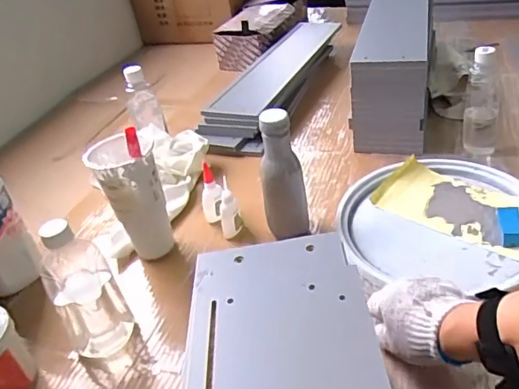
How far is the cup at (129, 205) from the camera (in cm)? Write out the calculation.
Edge pixels: (105, 138), (171, 250)
Real span: about 18.3 cm
Span in the image = sqrt((171 - 105)^2 + (250 - 138)^2) = 130 px
Focal length: about 500 px
Depth = focal length * real span / span in the image = 500 * 18.3 / 130 = 70.4 cm
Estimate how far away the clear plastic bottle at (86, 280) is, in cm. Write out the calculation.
Edge pixels: (47, 220), (114, 354)
Real span: about 17.3 cm
Span in the image = sqrt((114 - 47)^2 + (354 - 220)^2) = 150 px
Depth = focal length * real span / span in the image = 500 * 17.3 / 150 = 57.7 cm
